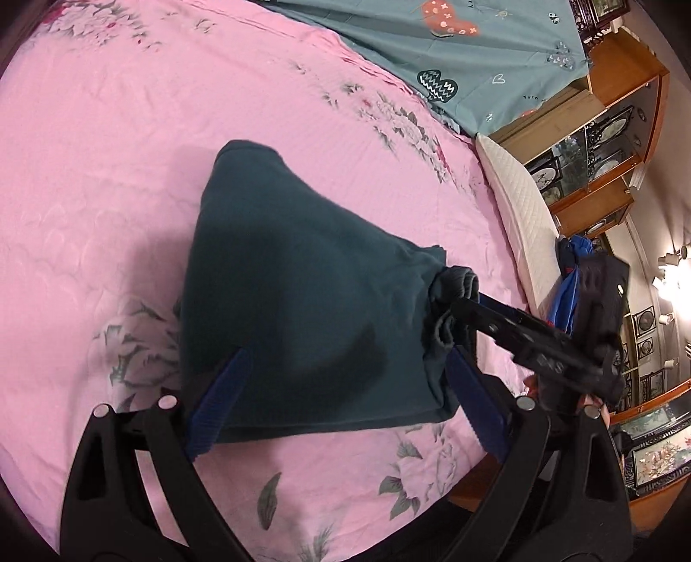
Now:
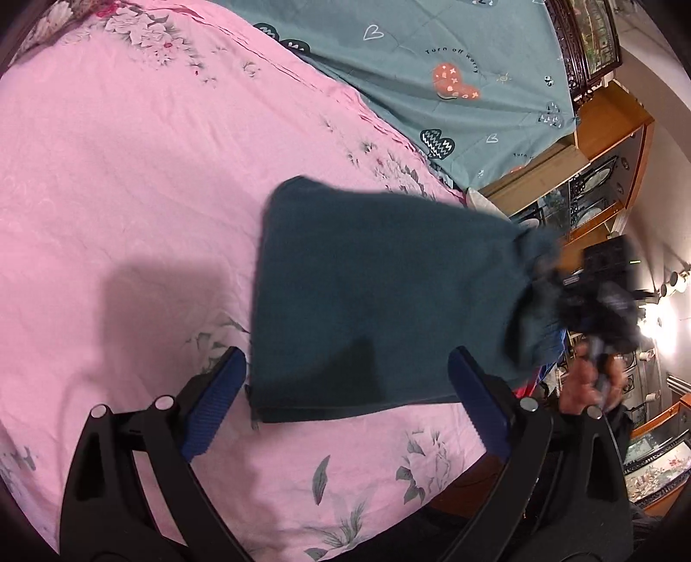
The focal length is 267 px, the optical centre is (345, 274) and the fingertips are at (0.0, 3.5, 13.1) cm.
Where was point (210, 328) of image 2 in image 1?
[120, 318]
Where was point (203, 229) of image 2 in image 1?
[121, 200]
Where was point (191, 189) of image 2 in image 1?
[111, 160]
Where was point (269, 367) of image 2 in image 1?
[196, 368]
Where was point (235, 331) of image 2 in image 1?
[148, 320]
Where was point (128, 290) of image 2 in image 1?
[41, 285]
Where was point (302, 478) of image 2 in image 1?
[243, 501]
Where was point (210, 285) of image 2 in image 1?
[121, 265]
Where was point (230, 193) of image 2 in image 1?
[158, 154]
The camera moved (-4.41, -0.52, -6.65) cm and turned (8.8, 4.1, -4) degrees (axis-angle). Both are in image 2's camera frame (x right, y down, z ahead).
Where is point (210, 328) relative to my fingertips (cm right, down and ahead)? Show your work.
In image 1: (120, 318)
Lens distortion: too large to triangulate
Depth by eye ≈ 15.9 cm
Right of the camera ≈ -9.0 cm
Down from the camera ≈ 3.6 cm
From the fingertips = (right, down, depth) - fingertips = (-9.0, 3.6, 15.9) - (0.0, 3.5, 13.1) = (-9.0, 0.1, 2.8) cm
Would the fingertips close on that exact spot? no
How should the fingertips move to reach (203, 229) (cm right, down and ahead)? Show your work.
In image 1: (121, 200)
Lens distortion: too large to triangulate
Depth by eye ≈ 18.7 cm
Right of the camera ≈ -11.2 cm
Down from the camera ≈ -3.6 cm
From the fingertips = (right, down, depth) - fingertips = (-11.2, -3.6, 18.7) - (0.0, 3.5, 13.1) = (-11.2, -7.1, 5.6) cm
Would the fingertips close on that exact spot? no
